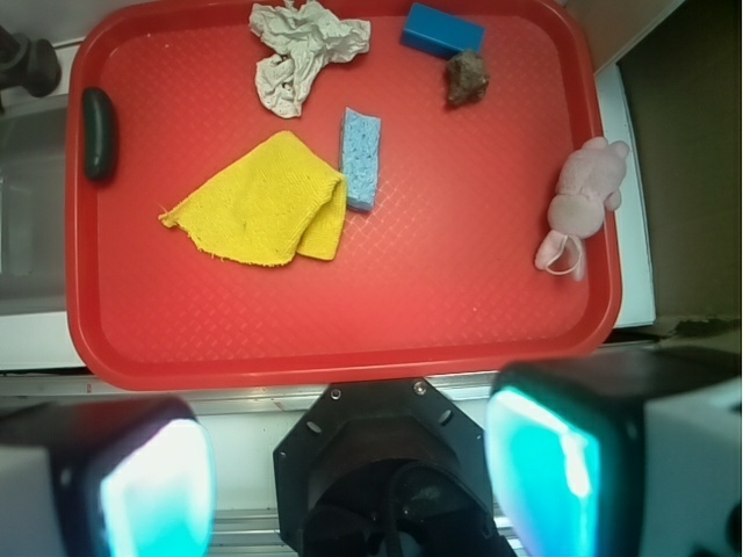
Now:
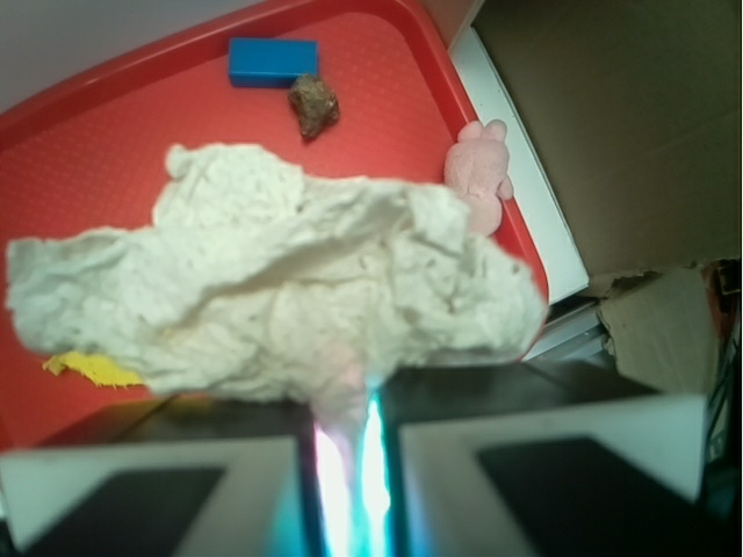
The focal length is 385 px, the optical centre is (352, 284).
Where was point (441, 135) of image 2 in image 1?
[565, 143]
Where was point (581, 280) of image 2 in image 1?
[647, 316]
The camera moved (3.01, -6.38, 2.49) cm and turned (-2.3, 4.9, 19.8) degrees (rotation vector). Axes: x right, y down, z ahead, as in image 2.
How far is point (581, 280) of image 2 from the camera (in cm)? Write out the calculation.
In image 1: (647, 316)
Lens distortion: too large to triangulate
Estimated depth: about 30.3 cm
